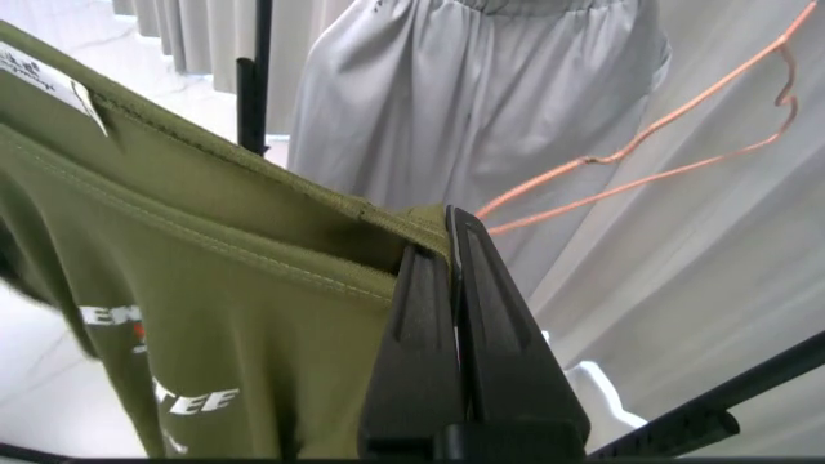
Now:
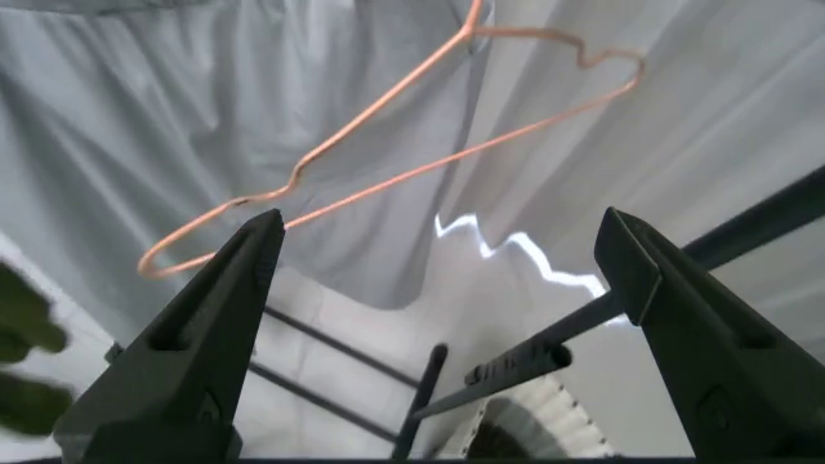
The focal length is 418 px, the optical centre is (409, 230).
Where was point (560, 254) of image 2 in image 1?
[629, 395]
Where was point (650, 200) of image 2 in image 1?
[749, 345]
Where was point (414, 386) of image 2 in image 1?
out of view
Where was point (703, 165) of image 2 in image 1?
[814, 315]
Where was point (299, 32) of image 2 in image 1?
[587, 42]
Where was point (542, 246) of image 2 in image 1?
[612, 381]
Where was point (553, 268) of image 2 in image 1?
[624, 407]
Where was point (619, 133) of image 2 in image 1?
[723, 267]
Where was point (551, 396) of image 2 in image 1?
out of view
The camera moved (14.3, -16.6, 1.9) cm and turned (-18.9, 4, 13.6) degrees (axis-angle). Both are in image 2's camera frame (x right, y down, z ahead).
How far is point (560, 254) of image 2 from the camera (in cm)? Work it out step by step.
Match in image 1: (629, 395)
Lens distortion: small
With the camera's turn undone = (629, 395) rotated by (18.9, -4, -13.6) degrees = (597, 200)
Shift in y = 200 - 254 = -54 px
Pixels from centre = 200 - 230 = -30 px
Depth = (focal length · move down - pixels from centre · move ahead) / shift = (418 · (-16.6) - (-30) · 1.9) / (-54) = (-6938.8 - (-57)) / (-54) = -6881.8 / (-54) = 127.4 cm
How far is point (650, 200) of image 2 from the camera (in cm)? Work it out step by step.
Match in image 1: (749, 345)
Lens distortion: small
With the camera's turn undone = (749, 345) rotated by (18.9, -4, -13.6) degrees = (702, 129)
Shift in y = 129 - 200 = -71 px
Pixels from centre = 129 - 230 = -101 px
Depth = (focal length · move down - pixels from centre · move ahead) / shift = (418 · (-16.6) - (-101) · 1.9) / (-71) = (-6938.8 - (-191.9)) / (-71) = -6746.9 / (-71) = 95.0 cm
